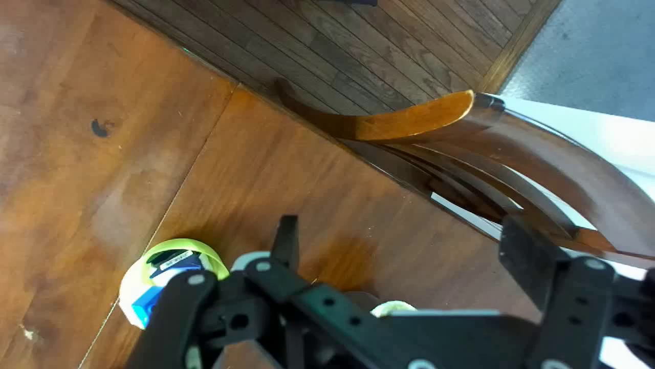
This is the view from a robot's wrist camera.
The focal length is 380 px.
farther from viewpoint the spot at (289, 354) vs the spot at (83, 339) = the spot at (83, 339)
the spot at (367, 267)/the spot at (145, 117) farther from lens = the spot at (367, 267)
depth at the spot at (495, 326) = 0.092 m
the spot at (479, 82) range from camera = 1.457 m
